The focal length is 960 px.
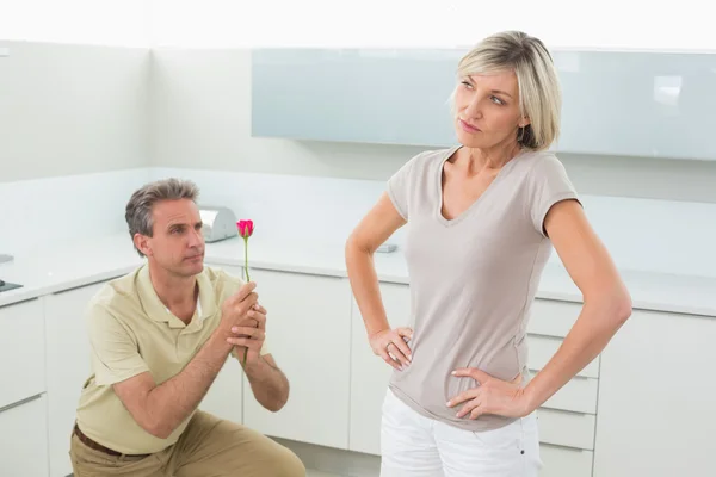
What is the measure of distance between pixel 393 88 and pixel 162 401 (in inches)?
64.9

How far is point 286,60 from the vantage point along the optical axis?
3.66 metres

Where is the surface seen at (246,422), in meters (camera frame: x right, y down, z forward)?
(-0.43, 0.71, 3.68)

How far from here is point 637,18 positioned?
139 inches

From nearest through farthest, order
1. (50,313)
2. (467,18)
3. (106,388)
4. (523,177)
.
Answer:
1. (523,177)
2. (106,388)
3. (50,313)
4. (467,18)

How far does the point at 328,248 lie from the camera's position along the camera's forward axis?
12.7ft

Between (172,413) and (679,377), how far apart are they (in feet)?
5.44

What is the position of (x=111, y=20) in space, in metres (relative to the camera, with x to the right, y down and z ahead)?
(-1.05, -0.93, 4.10)

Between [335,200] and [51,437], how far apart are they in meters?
1.52

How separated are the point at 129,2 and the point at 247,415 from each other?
1888mm

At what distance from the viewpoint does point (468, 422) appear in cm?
179

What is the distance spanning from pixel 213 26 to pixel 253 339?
89.7 inches

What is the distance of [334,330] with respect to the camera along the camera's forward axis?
3.46 metres

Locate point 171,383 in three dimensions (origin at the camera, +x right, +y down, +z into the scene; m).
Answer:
(-0.45, 0.35, 2.29)

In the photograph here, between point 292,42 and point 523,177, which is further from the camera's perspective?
point 292,42

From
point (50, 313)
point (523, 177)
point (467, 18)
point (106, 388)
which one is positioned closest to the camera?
point (523, 177)

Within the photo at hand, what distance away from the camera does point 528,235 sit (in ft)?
5.62

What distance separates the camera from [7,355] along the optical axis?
115 inches

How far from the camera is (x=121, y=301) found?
2398mm

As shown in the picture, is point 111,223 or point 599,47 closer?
point 599,47

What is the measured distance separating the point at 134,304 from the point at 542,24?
2018 mm

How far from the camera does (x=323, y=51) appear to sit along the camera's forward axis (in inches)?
142

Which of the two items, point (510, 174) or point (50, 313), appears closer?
point (510, 174)
